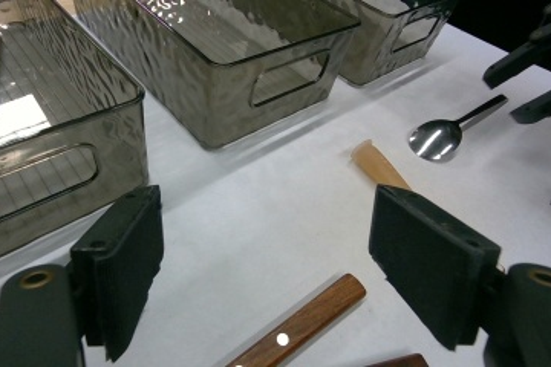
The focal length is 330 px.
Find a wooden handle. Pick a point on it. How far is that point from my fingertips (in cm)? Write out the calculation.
Where the fingertips would meet: at (269, 205), depth ≈ 11.4 cm
Wooden handle: at (305, 324), depth ≈ 17.8 cm
Forward = object depth - fingertip depth = 17.8 - 11.4 = 6.4 cm
Right of the fingertips ≈ 2.5 cm
Down from the fingertips ≈ 6.8 cm
Straight-line distance = sqrt(forward^2 + right^2 + down^2) = sqrt(6.4^2 + 2.5^2 + 6.8^2) = 9.7 cm
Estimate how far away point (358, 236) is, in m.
0.230
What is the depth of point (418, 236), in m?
0.080
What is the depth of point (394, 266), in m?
0.090
